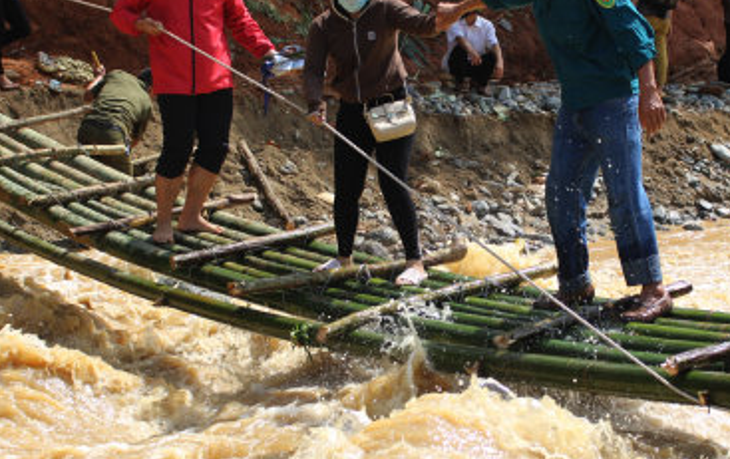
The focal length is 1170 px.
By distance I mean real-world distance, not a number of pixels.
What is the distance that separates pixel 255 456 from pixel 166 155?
1721mm

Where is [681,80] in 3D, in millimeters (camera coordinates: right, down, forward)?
(3261, -1541, 11845)

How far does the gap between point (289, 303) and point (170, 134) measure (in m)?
1.00

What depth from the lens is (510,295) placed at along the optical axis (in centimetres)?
536

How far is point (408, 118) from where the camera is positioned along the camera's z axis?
16.5 feet

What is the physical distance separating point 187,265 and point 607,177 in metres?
2.20

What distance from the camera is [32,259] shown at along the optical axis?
7.51 m

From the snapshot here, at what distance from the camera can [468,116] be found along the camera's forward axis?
982 centimetres

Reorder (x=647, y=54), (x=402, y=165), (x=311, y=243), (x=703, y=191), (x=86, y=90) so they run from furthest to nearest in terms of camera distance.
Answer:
(x=703, y=191)
(x=86, y=90)
(x=311, y=243)
(x=402, y=165)
(x=647, y=54)

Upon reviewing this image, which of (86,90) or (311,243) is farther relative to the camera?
(86,90)

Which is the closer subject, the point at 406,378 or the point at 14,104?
the point at 406,378

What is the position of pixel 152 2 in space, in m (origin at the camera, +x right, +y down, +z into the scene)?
(-0.96, -1.03, 5.37)

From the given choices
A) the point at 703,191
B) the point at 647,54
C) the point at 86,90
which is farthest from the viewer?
the point at 703,191

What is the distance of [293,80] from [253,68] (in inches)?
13.8

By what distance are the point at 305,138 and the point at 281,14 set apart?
1.98 m

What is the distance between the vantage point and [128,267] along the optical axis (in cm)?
723

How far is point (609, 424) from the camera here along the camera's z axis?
450 centimetres

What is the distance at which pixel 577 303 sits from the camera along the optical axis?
191 inches

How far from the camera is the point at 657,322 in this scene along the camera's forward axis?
4.58 meters

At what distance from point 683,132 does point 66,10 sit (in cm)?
533

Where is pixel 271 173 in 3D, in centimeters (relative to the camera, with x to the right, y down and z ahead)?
(-69, -41, 873)

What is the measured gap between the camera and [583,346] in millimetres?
4414

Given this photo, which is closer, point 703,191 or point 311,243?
point 311,243
